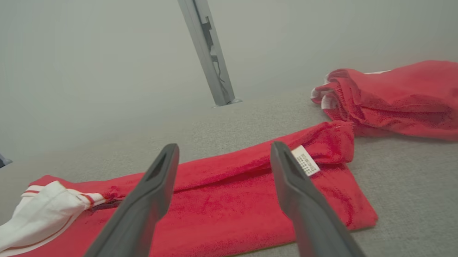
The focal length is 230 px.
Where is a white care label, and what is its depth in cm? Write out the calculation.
Location: (307, 159)
Opposite edges: (297, 147), (314, 173)
Apparent size = √((314 - 297)² + (173 - 147)²) = 31 px
Real size ≈ 2.8 cm
Distance = focal length × real size / apparent size = 230 × 2.8 / 31 = 20.8 cm
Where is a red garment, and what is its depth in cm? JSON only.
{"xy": [224, 220], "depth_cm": 20.5}
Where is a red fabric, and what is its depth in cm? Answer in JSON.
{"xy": [426, 99], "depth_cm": 21.0}
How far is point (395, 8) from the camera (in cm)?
54.8
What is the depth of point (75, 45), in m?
0.671
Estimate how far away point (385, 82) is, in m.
0.243
